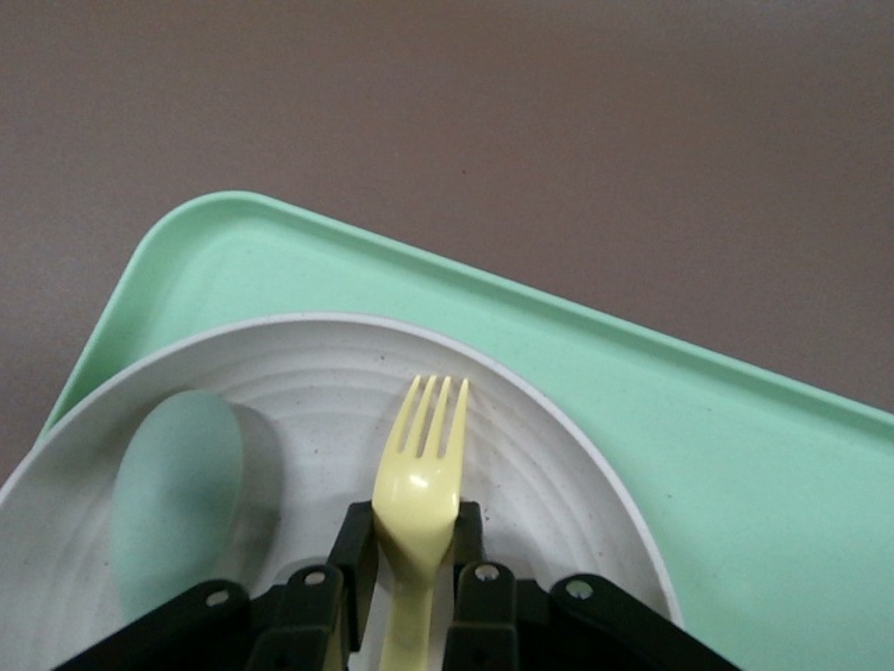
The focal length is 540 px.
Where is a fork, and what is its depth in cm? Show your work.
Pixel: (416, 482)
Opposite edges: (374, 520), (452, 527)
Size in pixels = √((452 − 374)² + (527 − 520)²) = 78 px
Actual size ≈ 2.1 cm
Depth = focal length × actual size ÷ size in pixels = 540 × 2.1 ÷ 78 = 14.5 cm
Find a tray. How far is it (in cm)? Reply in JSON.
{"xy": [759, 474], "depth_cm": 16.4}
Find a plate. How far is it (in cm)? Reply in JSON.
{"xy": [314, 383], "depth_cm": 16.7}
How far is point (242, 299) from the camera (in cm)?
18.6
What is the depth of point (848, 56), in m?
0.195
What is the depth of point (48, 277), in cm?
19.5
